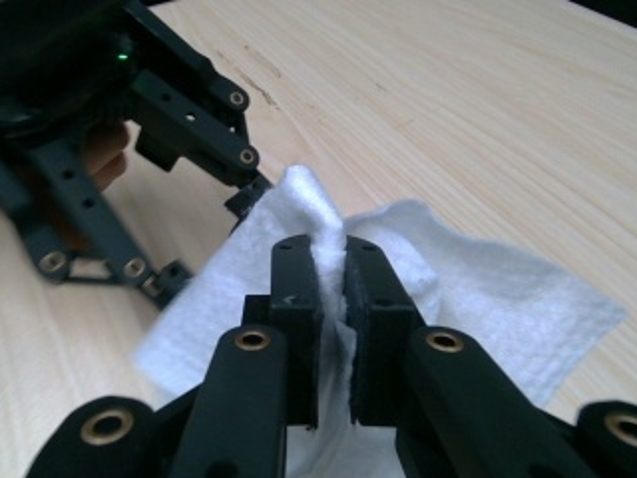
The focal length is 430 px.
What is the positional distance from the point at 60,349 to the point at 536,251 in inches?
9.56

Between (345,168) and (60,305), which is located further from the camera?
(345,168)

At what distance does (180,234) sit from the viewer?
233 millimetres

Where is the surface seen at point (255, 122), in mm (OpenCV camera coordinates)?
(-44, -81, 298)

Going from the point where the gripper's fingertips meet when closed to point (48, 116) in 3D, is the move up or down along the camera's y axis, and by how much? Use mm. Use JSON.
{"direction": "up", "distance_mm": 42}

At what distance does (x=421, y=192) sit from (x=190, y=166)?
0.142 metres

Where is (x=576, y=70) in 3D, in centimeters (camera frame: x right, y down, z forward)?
(20.3, -13.3, 36.0)

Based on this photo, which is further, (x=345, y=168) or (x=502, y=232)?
(x=345, y=168)

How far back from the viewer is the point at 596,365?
202 millimetres

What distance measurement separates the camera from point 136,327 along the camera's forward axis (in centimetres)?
19.6

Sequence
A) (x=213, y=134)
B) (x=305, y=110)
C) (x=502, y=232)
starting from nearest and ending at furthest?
(x=213, y=134) < (x=502, y=232) < (x=305, y=110)

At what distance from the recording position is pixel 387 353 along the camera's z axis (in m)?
0.073

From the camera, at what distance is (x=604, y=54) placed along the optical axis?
0.378m

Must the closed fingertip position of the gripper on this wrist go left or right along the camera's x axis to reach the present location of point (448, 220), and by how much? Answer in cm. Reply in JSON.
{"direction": "right", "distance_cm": 7.4}

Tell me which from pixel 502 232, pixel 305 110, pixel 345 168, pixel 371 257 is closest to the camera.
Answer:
pixel 371 257

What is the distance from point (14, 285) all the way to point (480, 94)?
1.079ft

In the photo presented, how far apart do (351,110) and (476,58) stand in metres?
0.131

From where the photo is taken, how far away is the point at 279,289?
75 mm

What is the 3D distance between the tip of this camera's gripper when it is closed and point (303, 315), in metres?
0.043

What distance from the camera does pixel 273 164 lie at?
0.273 metres

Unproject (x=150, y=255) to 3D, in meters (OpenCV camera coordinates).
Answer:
(-0.089, 0.009, 0.222)

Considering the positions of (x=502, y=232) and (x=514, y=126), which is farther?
(x=514, y=126)

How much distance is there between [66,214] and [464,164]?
0.234 metres

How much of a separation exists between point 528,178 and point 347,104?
5.10 inches

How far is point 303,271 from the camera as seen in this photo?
82mm

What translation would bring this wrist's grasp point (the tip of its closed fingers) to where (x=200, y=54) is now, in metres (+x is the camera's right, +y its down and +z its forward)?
(-0.040, -0.071, 0.036)

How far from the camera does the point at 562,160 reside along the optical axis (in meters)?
0.290
